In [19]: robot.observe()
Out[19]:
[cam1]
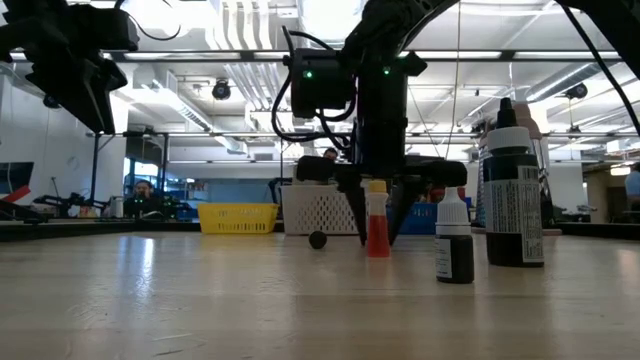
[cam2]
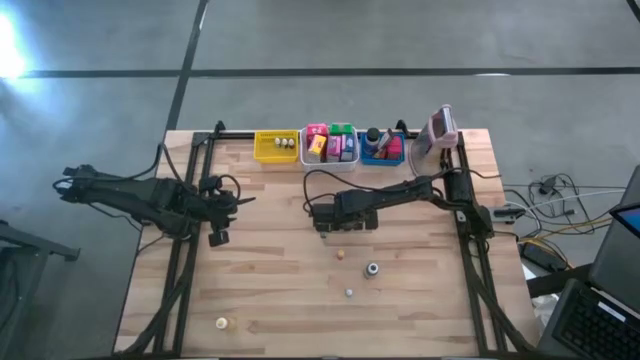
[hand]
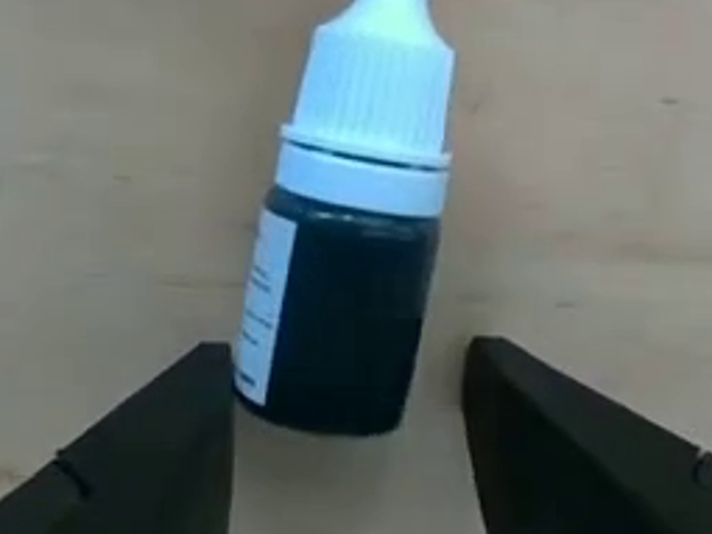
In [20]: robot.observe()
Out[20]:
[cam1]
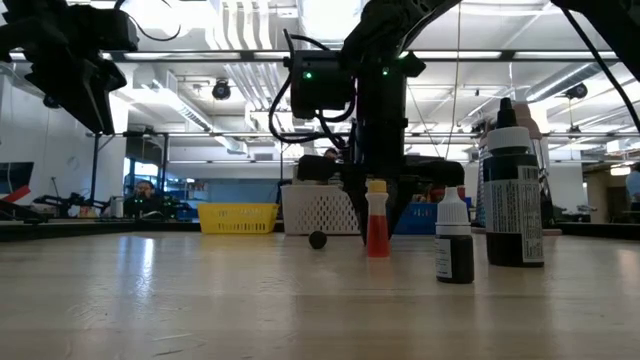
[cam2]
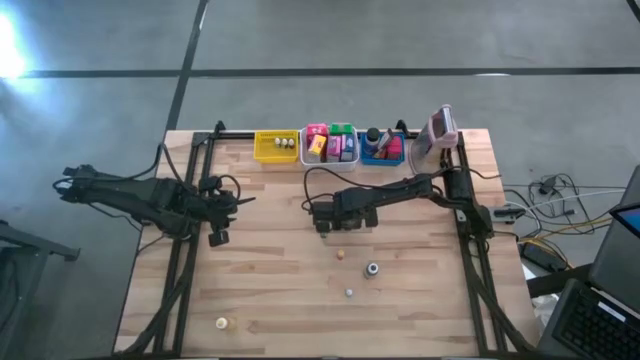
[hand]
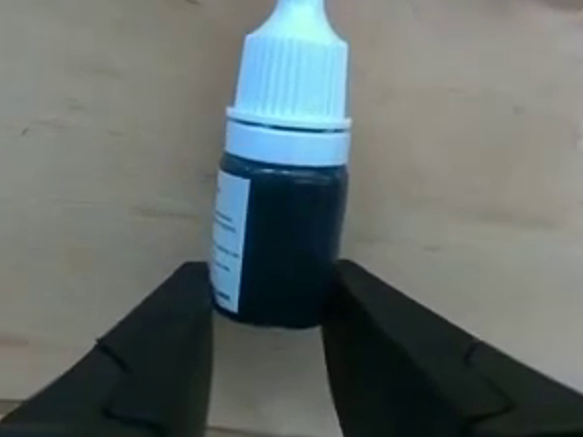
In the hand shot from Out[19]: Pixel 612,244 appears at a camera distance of 10.3 centimeters.
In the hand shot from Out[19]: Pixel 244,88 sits 9.6 centimeters from the camera.
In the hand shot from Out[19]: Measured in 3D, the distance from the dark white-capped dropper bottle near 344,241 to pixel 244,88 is 2.2 centimeters.
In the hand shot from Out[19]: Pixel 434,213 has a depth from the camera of 8.9 centimeters.
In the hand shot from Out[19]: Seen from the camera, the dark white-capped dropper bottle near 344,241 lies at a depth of 8.5 centimeters.
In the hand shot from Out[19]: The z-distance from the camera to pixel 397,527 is 11.0 centimeters.
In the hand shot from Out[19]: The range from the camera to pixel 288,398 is 9.0 centimeters.
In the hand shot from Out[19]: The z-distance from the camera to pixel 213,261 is 10.1 centimeters.
